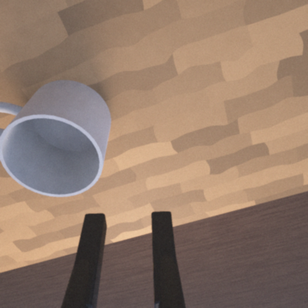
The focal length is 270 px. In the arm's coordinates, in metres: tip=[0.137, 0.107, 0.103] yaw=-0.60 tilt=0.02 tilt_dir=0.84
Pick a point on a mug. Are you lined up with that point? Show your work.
Mug: pixel (55, 142)
Where the gripper would land: (135, 87)
Offset right in the image ~ -0.094 m
Offset up in the image ~ -0.062 m
Image right, in the arm's axes = (cos(yaw), sin(yaw)) = (cos(-0.60), sin(-0.60)) = (0.825, -0.565)
Image up, in the arm's axes = (-sin(yaw), cos(yaw)) = (0.565, 0.825)
Move = offset right * image right + offset up * image up = -0.094 * (0.825, -0.565) + (-0.062) * (0.565, 0.825) = (-0.113, 0.002) m
New position = tip + move = (0.137, 0.107) + (-0.113, 0.002) = (0.024, 0.109) m
Length of the move = sqrt((-0.113)**2 + 0.002**2) = 0.113 m
Lined up (within 0.02 m)? 0.113 >= 0.02, so no
